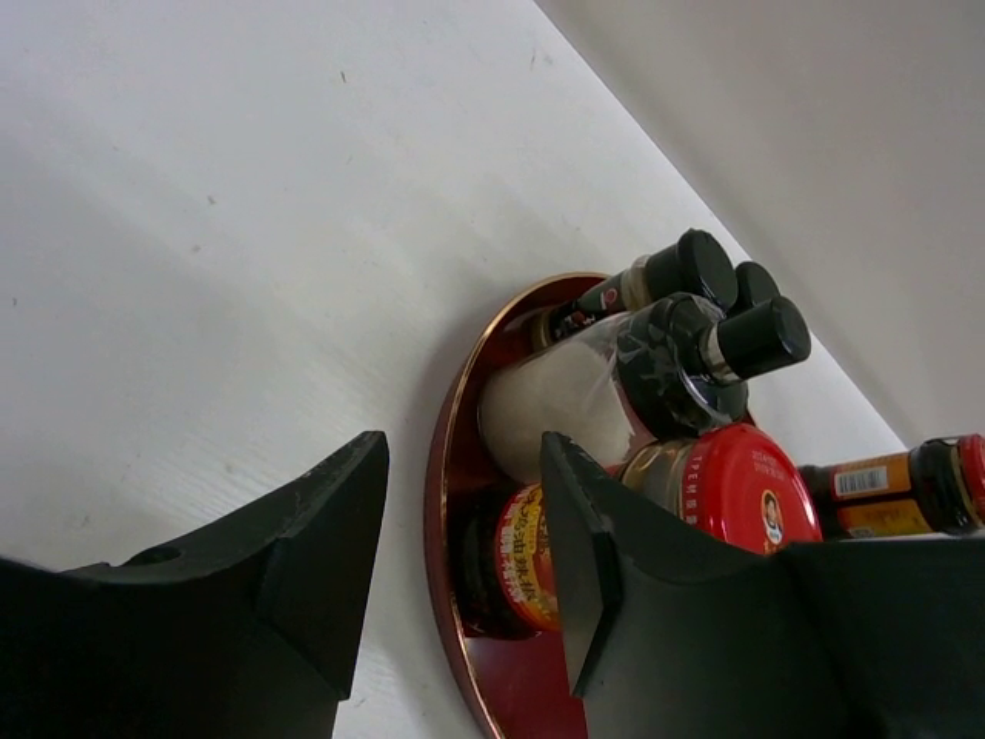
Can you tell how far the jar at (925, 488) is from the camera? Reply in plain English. The distance between the lens and the jar at (925, 488) is 399 mm.
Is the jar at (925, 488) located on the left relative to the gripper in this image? no
